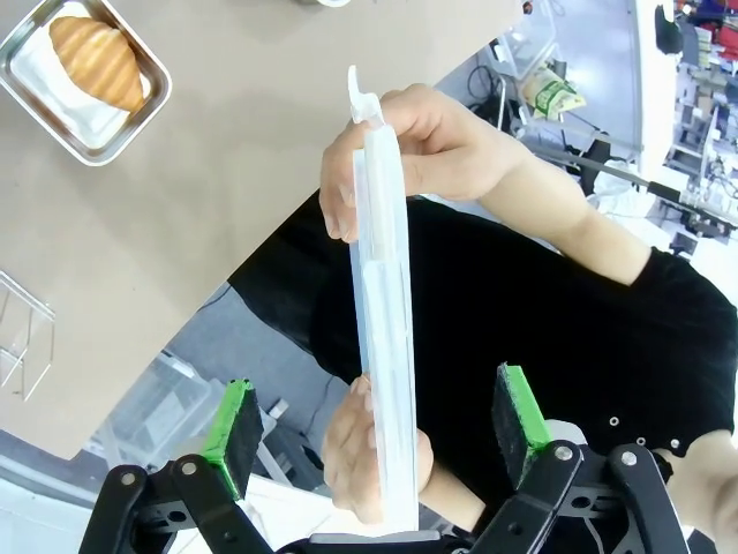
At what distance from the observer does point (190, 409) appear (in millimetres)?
1574

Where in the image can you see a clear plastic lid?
(385, 335)

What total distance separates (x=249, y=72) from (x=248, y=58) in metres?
0.018

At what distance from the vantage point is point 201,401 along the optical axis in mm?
1586

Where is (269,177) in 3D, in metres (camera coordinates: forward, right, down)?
(0.546, -0.136, -0.147)

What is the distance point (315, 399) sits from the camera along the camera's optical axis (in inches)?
87.20

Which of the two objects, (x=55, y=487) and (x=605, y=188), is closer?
(x=55, y=487)

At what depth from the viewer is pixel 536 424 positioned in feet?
0.330

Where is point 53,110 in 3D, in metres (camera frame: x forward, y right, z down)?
(0.330, -0.340, -0.189)

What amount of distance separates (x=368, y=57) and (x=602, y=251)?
41.9 centimetres

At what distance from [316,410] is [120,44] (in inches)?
84.95

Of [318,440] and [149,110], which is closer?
[149,110]

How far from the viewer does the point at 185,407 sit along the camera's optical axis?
1.568m

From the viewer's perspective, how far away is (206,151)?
47.5 cm

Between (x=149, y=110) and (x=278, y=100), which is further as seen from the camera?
(x=278, y=100)

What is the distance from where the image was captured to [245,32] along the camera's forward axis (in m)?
0.432

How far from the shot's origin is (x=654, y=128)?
1571 mm

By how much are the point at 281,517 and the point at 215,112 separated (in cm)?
91.4
